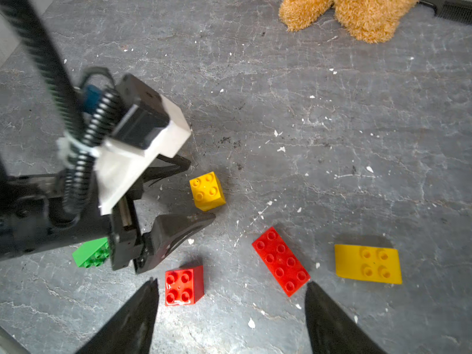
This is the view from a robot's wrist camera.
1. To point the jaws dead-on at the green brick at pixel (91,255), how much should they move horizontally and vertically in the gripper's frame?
17.1 centimeters left, 9.5 centimeters down
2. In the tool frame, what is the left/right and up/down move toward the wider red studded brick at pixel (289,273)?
6.0 centimeters right, 9.6 centimeters down
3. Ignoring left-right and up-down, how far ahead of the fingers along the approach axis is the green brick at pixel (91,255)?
approx. 11.0 centimeters
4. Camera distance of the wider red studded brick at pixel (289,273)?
approx. 21.6 centimeters
